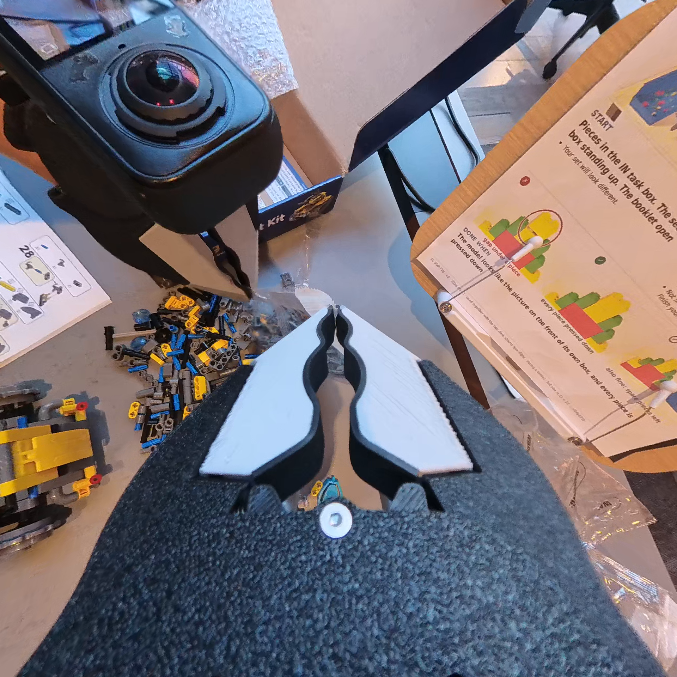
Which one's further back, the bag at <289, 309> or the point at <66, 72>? The bag at <289, 309>
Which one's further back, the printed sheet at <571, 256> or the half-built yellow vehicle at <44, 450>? The printed sheet
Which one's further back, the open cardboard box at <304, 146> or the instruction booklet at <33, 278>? The open cardboard box
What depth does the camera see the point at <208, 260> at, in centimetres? Approx. 17.8 cm
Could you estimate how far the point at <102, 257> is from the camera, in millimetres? Approx. 301 mm
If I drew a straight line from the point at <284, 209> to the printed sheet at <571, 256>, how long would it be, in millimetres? Approx. 266 mm
